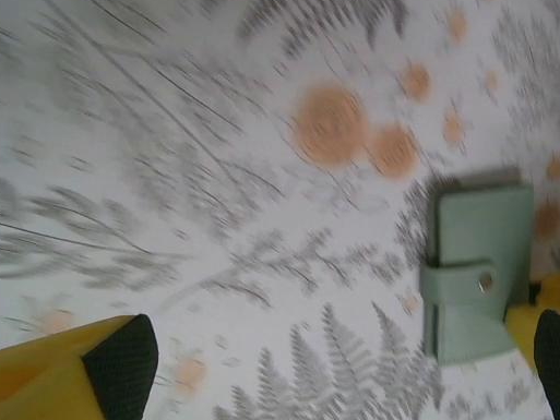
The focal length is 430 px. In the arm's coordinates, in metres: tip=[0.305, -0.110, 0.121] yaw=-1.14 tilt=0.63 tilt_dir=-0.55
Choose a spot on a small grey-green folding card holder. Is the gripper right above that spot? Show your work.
Small grey-green folding card holder: pixel (475, 274)
Spot straight below the gripper: (215, 231)
Error right in the image: about 0.142 m
Error up in the image: about -0.042 m
Image right, in the arm's axes = (cos(yaw), sin(yaw)) = (cos(-1.14), sin(-1.14)) = (0.418, -0.909)
Image up, in the arm's axes = (-sin(yaw), cos(yaw)) = (0.909, 0.418)
Move = error right * image right + error up * image up = 0.142 * (0.418, -0.909) + (-0.042) * (0.909, 0.418) = (0.021, -0.147) m
New position = tip + move = (0.305, -0.110) + (0.021, -0.147) = (0.326, -0.257) m
Distance to move = sqrt(0.021^2 + (-0.147)^2) = 0.148 m
Lined up (within 0.02 m)? 0.148 >= 0.02, so no
